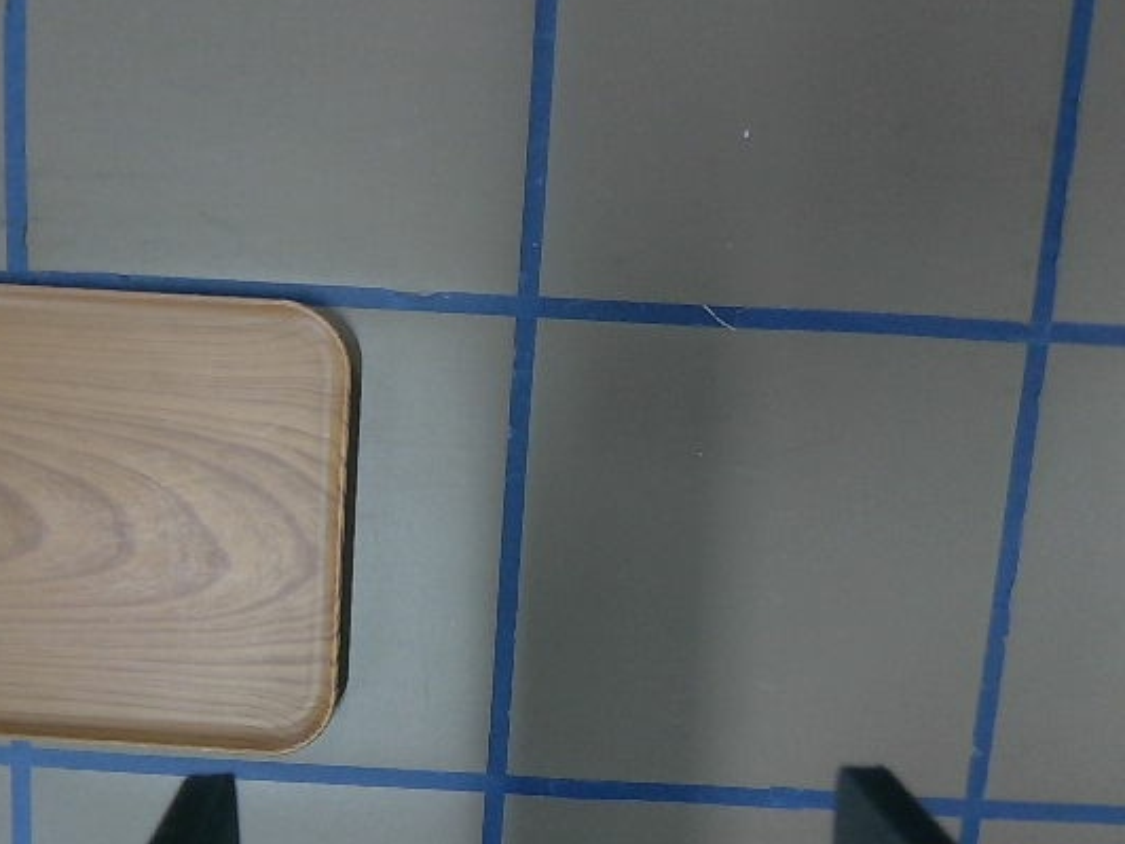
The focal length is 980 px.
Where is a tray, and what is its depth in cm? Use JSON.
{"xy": [60, 502], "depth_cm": 48.6}
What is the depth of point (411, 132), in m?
0.461
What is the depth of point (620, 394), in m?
0.476
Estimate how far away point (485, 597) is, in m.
0.491
